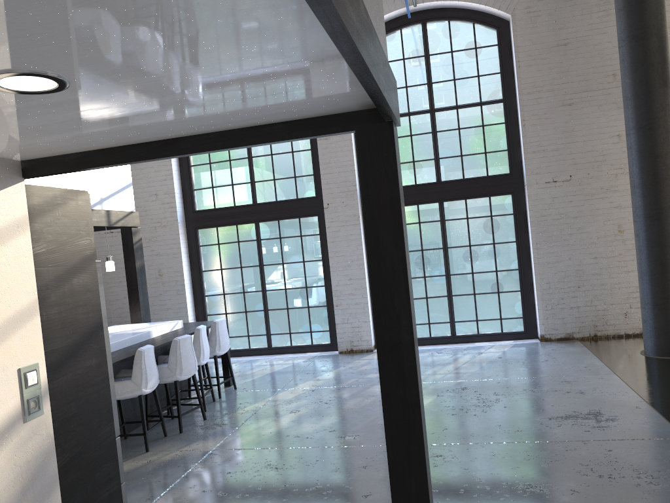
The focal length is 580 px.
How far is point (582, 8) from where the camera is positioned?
8.13m

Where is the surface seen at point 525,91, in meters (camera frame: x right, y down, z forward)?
(2.74, -2.43, 8.33)

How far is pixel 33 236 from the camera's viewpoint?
300 cm

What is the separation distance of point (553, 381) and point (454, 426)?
1.74 metres

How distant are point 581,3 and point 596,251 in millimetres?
3482

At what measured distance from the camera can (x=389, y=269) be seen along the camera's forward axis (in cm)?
237

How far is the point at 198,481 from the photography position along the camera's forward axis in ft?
14.8

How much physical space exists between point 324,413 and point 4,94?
15.6ft

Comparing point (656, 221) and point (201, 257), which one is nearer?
point (656, 221)

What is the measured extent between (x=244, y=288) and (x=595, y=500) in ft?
22.9

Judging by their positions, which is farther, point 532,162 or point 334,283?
point 334,283

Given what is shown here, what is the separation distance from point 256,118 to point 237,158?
24.2 ft

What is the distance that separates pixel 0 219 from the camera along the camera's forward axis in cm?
269

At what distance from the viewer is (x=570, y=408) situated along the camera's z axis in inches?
210

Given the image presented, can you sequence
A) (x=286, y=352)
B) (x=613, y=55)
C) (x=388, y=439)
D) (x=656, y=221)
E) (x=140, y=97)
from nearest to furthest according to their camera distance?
(x=140, y=97)
(x=388, y=439)
(x=656, y=221)
(x=613, y=55)
(x=286, y=352)

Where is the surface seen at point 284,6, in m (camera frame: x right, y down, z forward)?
(-0.12, -0.59, 1.35)

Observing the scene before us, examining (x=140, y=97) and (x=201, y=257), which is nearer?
(x=140, y=97)

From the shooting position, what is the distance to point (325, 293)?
9.37m

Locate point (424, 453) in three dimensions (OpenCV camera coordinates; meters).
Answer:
(0.37, 0.79, 2.38)

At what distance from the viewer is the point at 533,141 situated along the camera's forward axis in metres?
8.34

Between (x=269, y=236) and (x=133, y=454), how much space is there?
16.0 ft

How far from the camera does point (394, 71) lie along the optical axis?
9.03 metres

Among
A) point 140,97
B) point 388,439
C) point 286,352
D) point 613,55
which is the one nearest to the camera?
point 140,97
